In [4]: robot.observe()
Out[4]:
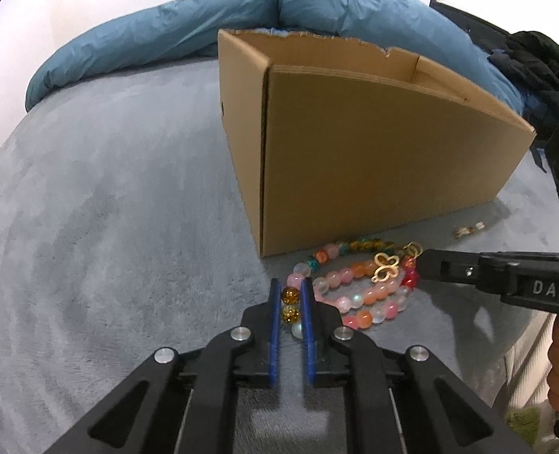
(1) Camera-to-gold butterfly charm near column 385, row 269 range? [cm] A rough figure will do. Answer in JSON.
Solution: {"estimate_cm": 14}
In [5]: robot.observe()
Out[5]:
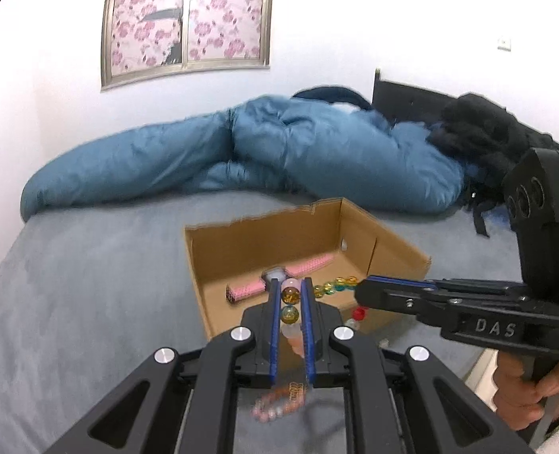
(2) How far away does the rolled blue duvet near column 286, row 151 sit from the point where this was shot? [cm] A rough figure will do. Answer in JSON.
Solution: {"estimate_cm": 61}
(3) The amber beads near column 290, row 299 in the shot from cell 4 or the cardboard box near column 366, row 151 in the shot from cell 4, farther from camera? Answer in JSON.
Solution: {"estimate": "amber beads"}
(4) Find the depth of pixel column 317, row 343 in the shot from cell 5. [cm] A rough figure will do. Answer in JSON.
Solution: {"estimate_cm": 7}
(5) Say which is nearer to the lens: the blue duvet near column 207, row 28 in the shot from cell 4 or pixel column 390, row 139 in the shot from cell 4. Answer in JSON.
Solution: {"estimate": "pixel column 390, row 139 in the shot from cell 4"}
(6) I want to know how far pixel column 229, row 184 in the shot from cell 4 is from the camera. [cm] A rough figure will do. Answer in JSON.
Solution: {"estimate_cm": 20}
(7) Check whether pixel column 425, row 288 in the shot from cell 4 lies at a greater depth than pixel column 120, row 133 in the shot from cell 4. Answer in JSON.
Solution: {"estimate": false}
